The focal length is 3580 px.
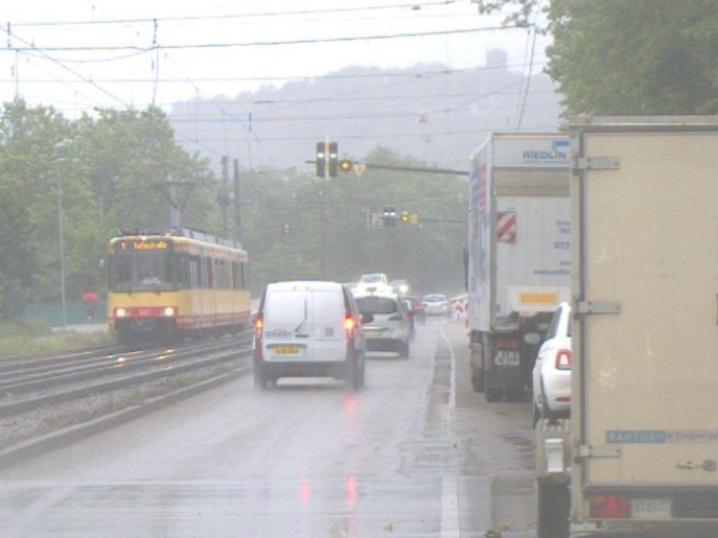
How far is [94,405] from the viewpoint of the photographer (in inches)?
1613

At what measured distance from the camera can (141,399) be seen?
146ft

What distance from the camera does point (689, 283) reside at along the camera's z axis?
67.4 ft

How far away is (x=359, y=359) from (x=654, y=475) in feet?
126

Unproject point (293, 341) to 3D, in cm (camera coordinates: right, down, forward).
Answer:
(-108, 118, 5872)

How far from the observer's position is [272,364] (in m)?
58.8

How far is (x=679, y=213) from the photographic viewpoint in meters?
20.5

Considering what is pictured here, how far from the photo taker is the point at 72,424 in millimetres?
35451

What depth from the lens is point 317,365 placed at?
2328 inches

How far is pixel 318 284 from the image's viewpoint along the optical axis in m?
58.9

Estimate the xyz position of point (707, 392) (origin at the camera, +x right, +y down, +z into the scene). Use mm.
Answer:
(1993, 701, 20567)

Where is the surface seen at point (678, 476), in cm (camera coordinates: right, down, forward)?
(184, 118, 2058)

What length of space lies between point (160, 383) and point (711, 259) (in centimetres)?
2709

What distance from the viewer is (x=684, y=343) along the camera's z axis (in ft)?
67.5
